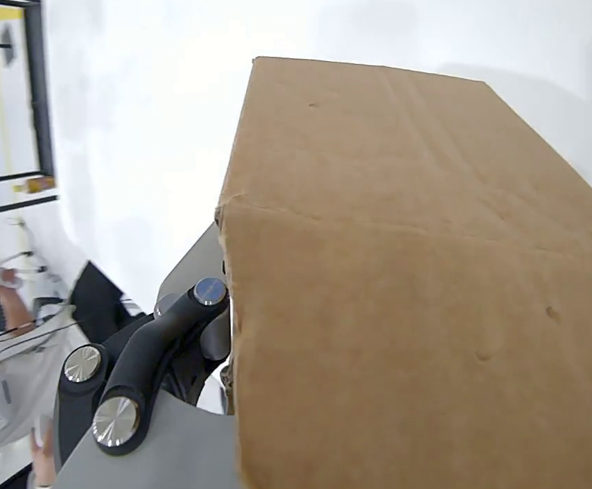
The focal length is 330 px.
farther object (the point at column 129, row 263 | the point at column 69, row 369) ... The point at column 129, row 263
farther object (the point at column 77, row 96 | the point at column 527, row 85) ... The point at column 77, row 96
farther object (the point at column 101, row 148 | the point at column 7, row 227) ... The point at column 7, row 227
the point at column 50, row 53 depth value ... 46.5 cm
